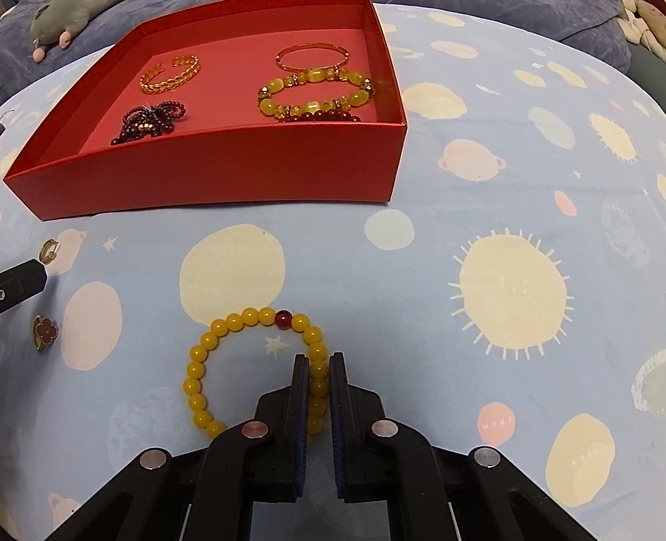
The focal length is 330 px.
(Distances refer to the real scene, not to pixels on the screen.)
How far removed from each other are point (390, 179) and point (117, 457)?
0.180 metres

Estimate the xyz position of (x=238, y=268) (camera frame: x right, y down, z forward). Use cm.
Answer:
(-4.5, -0.1, 15.2)

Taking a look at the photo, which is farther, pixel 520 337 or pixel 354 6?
pixel 354 6

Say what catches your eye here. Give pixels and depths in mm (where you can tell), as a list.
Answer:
- gold hoop earring (49,251)
- red box (212,171): 142 mm
- yellow bead bracelet (233,352)

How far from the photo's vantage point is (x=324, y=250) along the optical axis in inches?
6.12

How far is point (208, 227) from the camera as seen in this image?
0.532 ft

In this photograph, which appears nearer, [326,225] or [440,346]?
[440,346]

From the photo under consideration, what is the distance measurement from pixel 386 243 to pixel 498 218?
0.066 meters

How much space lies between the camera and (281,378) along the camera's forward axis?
5.04 inches

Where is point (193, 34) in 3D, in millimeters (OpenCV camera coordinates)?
(-145, -255, 262)

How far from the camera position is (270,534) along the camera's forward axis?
0.318ft

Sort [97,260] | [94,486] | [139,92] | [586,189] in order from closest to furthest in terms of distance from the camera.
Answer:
[94,486], [97,260], [586,189], [139,92]

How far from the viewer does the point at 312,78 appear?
0.215 m

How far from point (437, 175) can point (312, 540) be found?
0.188 m

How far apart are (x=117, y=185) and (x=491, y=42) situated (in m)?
0.391

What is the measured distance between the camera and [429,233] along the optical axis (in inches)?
6.23

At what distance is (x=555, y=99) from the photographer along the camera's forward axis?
226mm

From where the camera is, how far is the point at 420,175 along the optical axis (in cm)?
17.5
